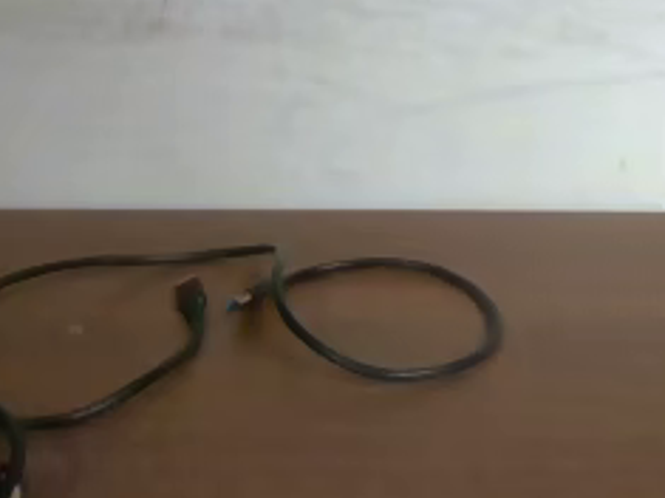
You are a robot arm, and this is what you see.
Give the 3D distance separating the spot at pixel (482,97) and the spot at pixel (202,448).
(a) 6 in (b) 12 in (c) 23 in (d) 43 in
b
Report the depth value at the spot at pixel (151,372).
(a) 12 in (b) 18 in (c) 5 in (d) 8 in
b
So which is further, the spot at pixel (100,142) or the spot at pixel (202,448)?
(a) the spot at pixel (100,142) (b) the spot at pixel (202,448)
a
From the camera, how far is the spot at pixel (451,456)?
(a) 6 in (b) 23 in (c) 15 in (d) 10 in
c
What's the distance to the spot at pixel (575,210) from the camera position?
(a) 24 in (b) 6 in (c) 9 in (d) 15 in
a
